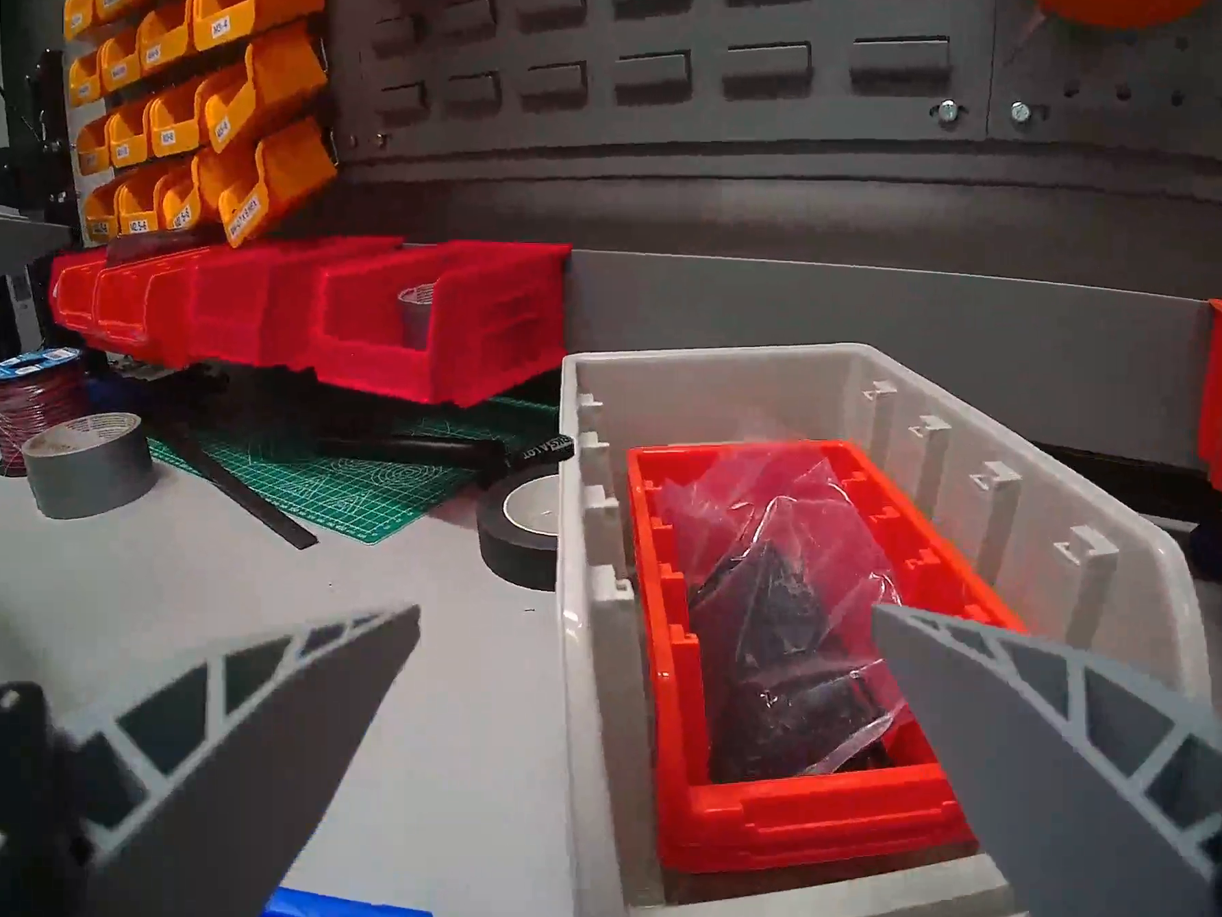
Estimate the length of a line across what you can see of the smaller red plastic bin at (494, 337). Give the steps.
Actual span ≈ 15.2 cm
Edges: (313, 316), (563, 327)
Span in pixels = √((563 − 313)² + (327 − 316)²) = 250 px
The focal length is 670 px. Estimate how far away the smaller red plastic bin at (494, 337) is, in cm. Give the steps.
Depth = focal length × actual span ÷ span in pixels = 670 × 15.2 ÷ 250 = 40.7 cm
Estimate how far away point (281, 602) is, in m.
0.340
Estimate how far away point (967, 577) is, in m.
0.199
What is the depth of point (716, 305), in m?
0.393
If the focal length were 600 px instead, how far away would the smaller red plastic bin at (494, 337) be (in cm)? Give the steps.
Depth = focal length × actual span ÷ span in pixels = 600 × 15.2 ÷ 250 = 36.5 cm
